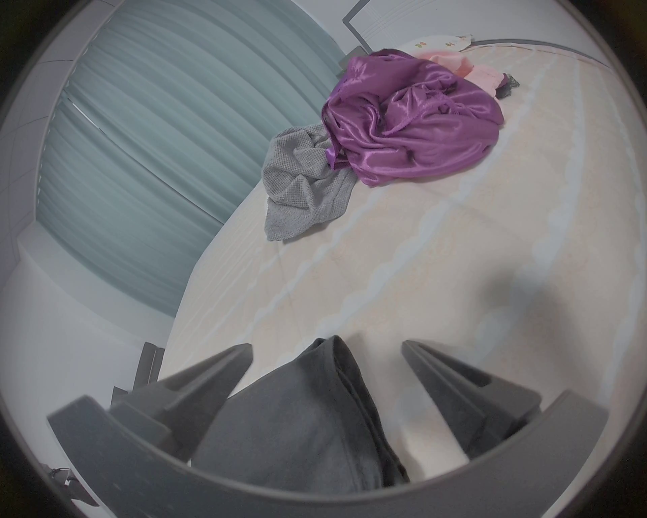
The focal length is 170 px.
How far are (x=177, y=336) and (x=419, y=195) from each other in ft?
2.842

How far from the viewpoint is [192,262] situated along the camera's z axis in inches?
58.89

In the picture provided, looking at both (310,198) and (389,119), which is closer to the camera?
(389,119)

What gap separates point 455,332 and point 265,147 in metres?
1.482

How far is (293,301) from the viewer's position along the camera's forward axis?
0.582ft

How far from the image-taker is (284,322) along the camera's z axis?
0.555 feet

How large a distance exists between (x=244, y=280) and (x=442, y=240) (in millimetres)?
300

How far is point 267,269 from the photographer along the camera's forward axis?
0.845 ft

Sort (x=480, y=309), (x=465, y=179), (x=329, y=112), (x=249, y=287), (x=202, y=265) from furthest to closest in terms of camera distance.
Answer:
(x=202, y=265)
(x=249, y=287)
(x=329, y=112)
(x=465, y=179)
(x=480, y=309)

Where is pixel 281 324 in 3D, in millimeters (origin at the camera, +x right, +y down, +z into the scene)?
(-42, 66, 171)

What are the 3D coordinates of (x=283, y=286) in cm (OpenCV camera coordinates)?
(-4.6, 3.1, 20.3)

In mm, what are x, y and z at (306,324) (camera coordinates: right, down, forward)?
(-14, 57, 150)

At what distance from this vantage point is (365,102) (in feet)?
0.421

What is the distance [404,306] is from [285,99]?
152.1cm

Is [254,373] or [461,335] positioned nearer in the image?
[461,335]

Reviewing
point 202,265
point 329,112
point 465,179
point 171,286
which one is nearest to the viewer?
point 465,179

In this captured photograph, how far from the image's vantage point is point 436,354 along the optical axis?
6.7 centimetres

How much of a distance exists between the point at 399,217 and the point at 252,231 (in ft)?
1.280

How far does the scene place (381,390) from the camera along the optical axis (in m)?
0.085

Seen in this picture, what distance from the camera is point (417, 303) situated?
0.099 m

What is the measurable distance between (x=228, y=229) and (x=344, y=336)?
34.12 inches

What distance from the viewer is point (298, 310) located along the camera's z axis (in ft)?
0.544

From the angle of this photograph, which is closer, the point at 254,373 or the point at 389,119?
the point at 389,119
